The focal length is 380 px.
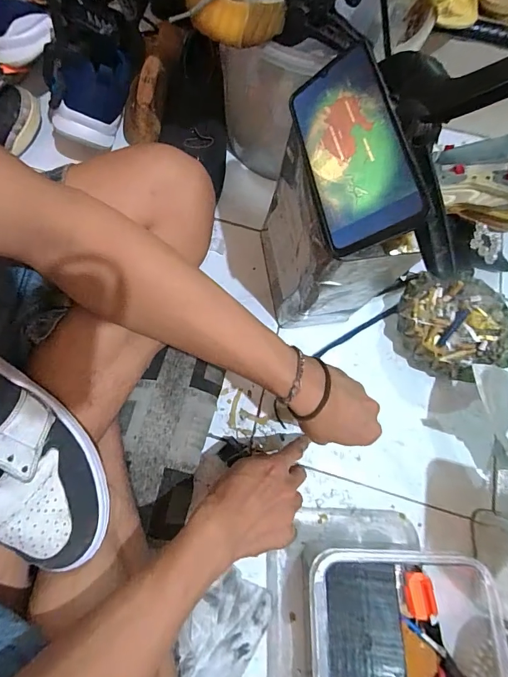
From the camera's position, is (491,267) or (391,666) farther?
(491,267)

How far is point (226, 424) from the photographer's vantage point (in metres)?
0.503

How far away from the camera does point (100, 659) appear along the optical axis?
0.276 metres

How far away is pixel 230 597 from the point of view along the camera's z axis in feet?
1.485

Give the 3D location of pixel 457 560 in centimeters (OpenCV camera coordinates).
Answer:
(18.6, 20.2, 41.1)

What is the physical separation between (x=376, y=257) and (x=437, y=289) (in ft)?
0.904

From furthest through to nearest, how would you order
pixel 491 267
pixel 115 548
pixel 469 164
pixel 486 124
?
pixel 486 124 → pixel 491 267 → pixel 469 164 → pixel 115 548

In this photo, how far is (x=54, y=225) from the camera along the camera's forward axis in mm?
241

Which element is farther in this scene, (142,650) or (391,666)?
(391,666)

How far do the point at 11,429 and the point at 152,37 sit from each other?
642 millimetres

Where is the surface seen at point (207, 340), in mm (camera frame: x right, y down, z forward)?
(-39, -1, 311)

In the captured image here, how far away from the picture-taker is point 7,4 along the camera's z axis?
417mm

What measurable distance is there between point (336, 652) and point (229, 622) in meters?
0.125

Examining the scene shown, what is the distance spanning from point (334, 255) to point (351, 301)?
5.16 inches

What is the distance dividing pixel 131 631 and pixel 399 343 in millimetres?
437

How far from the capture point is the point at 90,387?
356mm

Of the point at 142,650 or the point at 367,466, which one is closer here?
the point at 142,650

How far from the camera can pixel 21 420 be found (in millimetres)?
305

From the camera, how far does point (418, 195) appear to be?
0.269 metres

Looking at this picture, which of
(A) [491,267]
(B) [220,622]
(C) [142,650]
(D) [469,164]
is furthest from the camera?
(A) [491,267]

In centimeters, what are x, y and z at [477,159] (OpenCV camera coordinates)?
(28.6, -23.5, 49.8)

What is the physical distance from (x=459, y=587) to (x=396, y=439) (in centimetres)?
15.8

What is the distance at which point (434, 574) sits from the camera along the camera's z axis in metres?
0.489
